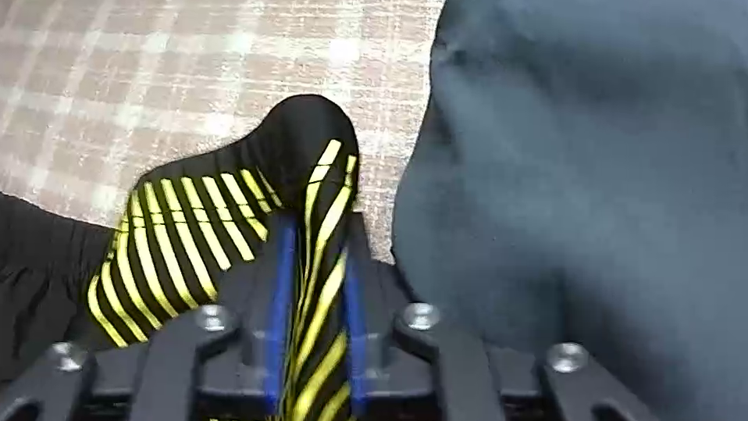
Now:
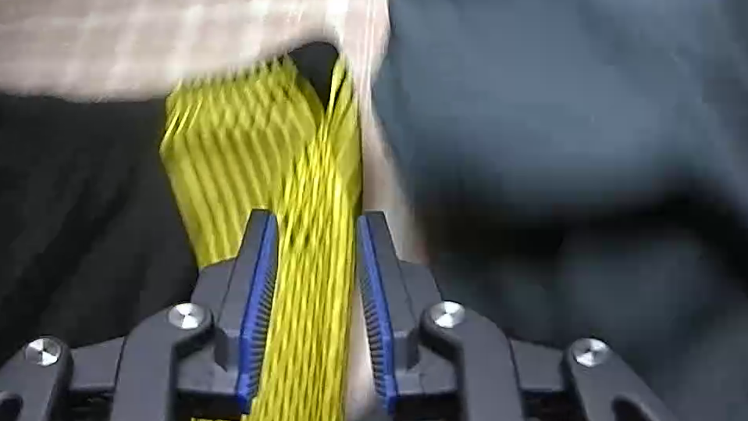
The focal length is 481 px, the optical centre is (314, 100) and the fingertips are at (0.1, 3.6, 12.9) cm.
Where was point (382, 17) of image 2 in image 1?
[407, 73]
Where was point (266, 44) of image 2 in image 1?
[247, 92]
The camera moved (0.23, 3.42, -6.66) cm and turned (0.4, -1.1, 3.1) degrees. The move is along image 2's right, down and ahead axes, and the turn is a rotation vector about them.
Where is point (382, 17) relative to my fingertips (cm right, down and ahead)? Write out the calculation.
Same point in image 1: (407, 73)
Lens distortion: small
Corrected for the turn = (407, 73) rotated by (-0.4, 1.1, -3.1) degrees = (415, 71)
Disparity in y = 71 - 17 = 54 px
Pixels from centre = 71 - 100 = -29 px
Depth = (focal length × move down - pixels from centre × move ahead) / disparity = (481 × 3.42 - (-29) × (-6.66)) / 54 = (1645.02 - 193.14) / 54 = 1451.88 / 54 = 26.9 cm
Right of the camera = (x - centre x) × depth / focal length = (382 - 314) × 26.9 / 481 = 3.8 cm
Down from the camera = (y - centre y) × depth / focal length = (17 - 100) × 26.9 / 481 = -4.6 cm
From the fingertips = (right, down, depth) - fingertips = (3.8, -4.6, 26.9) - (0.1, 3.6, 12.9) = (3.7, -8.2, 14.0) cm
Between the fingers? no
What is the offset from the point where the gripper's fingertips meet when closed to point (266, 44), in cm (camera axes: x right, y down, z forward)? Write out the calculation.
Same point in image 1: (247, 92)
Lens distortion: small
Corrected for the turn = (247, 92) rotated by (-0.4, 1.1, -3.1) degrees = (256, 99)
Disparity in y = 99 - 44 = 55 px
Pixels from centre = 99 - 100 = -1 px
Depth = (focal length × move down - pixels from centre × move ahead) / disparity = (481 × 3.42 - (-1) × (-6.66)) / 55 = (1645.02 - 6.66) / 55 = 1638.36 / 55 = 29.8 cm
Right of the camera = (x - centre x) × depth / focal length = (266 - 314) × 29.8 / 481 = -3.0 cm
Down from the camera = (y - centre y) × depth / focal length = (44 - 100) × 29.8 / 481 = -3.5 cm
From the fingertips = (right, down, depth) - fingertips = (-3.0, -3.5, 29.8) - (0.1, 3.6, 12.9) = (-3.1, -7.1, 16.9) cm
Between the fingers? no
